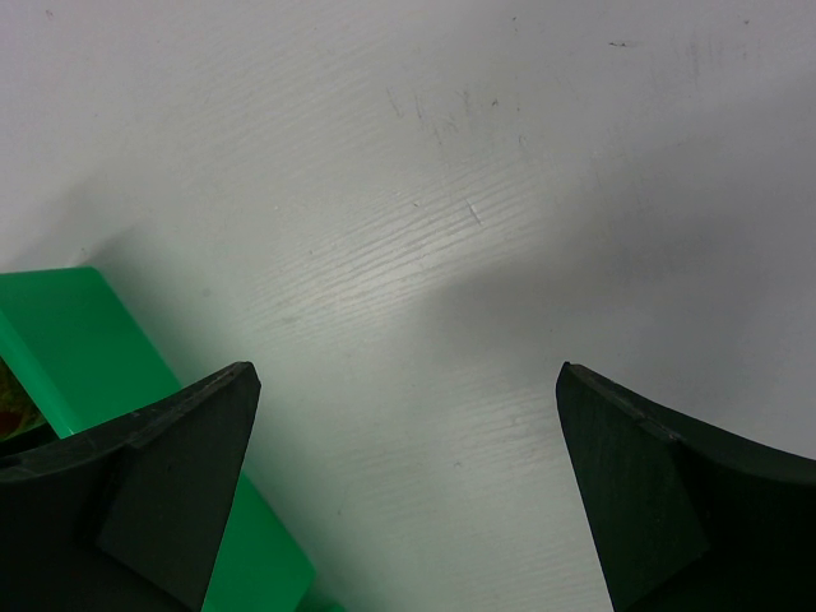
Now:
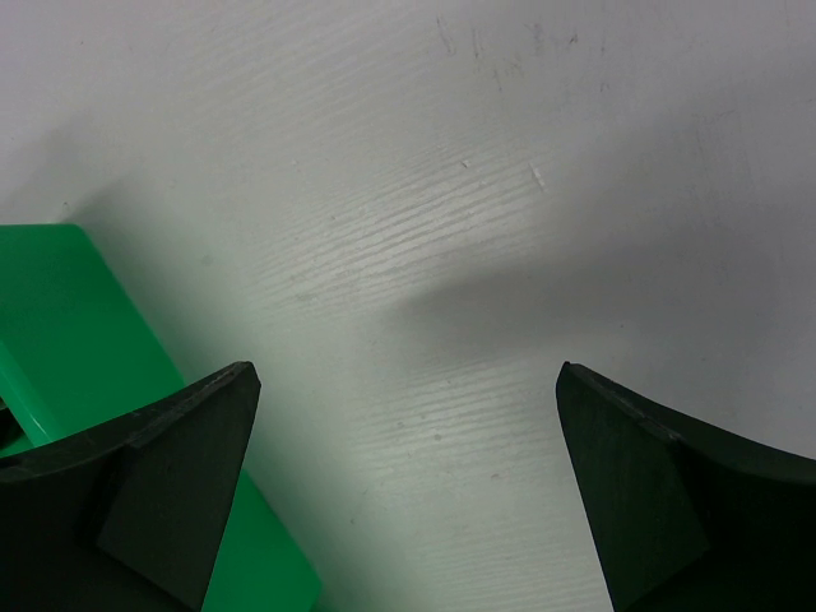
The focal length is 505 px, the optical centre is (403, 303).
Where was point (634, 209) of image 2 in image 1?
[553, 235]
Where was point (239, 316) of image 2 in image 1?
[235, 339]
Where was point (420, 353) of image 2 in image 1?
[388, 363]
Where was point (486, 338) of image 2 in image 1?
[442, 347]
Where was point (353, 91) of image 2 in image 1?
[322, 148]
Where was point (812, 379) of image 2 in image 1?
[705, 365]
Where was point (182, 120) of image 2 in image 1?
[182, 176]
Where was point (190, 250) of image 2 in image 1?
[191, 285]
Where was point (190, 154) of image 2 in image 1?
[189, 204]
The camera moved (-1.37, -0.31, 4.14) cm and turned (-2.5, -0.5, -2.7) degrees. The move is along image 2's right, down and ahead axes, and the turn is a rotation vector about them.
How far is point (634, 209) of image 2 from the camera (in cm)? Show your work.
Same point in image 1: (553, 235)
Lens distortion: small
Corrected for the turn = (553, 235) rotated by (2.5, 0.5, 2.7) degrees = (562, 220)
Disparity in x = 562 - 634 = -72 px
Pixels from centre = 562 - 403 = 159 px
Depth = (focal length * move right - pixels from centre * move ahead) / disparity = (505 * (-1.37) - 159 * 4.14) / (-72) = (-691.85 - 658.26) / (-72) = -1350.11 / (-72) = 18.8 cm
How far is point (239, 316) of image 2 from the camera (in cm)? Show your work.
Same point in image 1: (235, 339)
Lens distortion: small
Corrected for the turn = (235, 339) rotated by (2.5, 0.5, 2.7) degrees = (239, 309)
Disparity in y = 309 - 316 = -7 px, too small to triangulate
Estimated depth ≈ 23.9 cm
